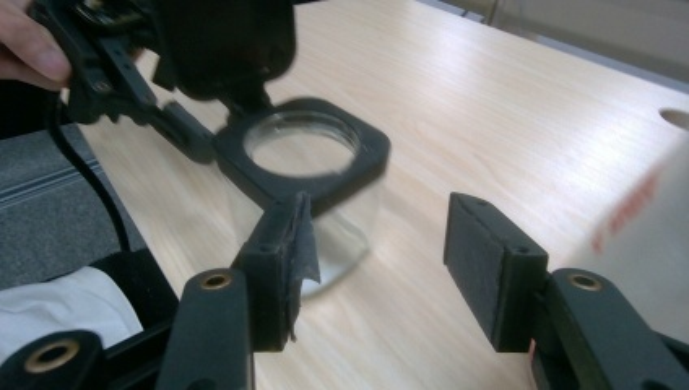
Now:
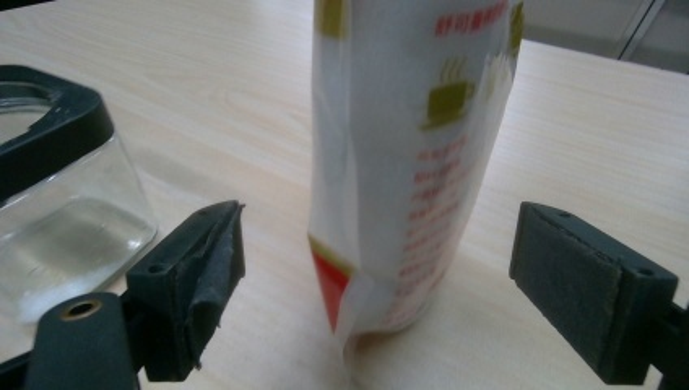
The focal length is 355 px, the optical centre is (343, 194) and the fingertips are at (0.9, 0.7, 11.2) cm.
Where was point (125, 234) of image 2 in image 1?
[347, 242]
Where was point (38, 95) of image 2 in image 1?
[339, 127]
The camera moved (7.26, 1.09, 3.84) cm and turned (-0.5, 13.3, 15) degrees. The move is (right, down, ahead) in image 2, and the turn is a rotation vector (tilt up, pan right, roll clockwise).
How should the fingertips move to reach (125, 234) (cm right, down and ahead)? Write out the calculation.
In image 1: (347, 242)
Lens distortion: small
Without the rotation = (347, 242) rotated by (0.5, -13.3, -15) degrees = (277, 248)
Parallax in x = 277 - 125 = 152 px
Pixels from centre = 277 - 343 = -66 px
Depth = (focal length * move right - pixels from centre * move ahead) / parallax = (355 * 7.26 - (-66) * 3.84) / 152 = (2577.3 - (-253.44)) / 152 = 2830.74 / 152 = 18.6 cm
Right of the camera = (x - centre x) * depth / focal length = (125 - 343) * 18.6 / 355 = -11.4 cm
Down from the camera = (y - centre y) * depth / focal length = (234 - 194) * 18.6 / 355 = 2.1 cm
Offset = (right, down, depth) - fingertips = (-11.4, 2.1, 18.6) - (0.9, 0.7, 11.2) = (-12.3, 1.4, 7.4) cm
Between the fingers? no
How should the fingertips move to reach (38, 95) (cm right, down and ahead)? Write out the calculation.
In image 1: (339, 127)
Lens distortion: small
Without the rotation = (339, 127) rotated by (0.5, -13.3, -15) degrees = (237, 136)
Parallax in x = 237 - 38 = 199 px
Pixels from centre = 237 - 343 = -106 px
Depth = (focal length * move right - pixels from centre * move ahead) / parallax = (355 * 7.26 - (-106) * 3.84) / 199 = (2577.3 - (-407.04)) / 199 = 2984.34 / 199 = 15.0 cm
Right of the camera ≈ -13.1 cm
Down from the camera ≈ -4.3 cm
Offset = (right, down, depth) - fingertips = (-13.1, -4.3, 15.0) - (0.9, 0.7, 11.2) = (-14.0, -5.0, 3.8) cm
Between the fingers? no
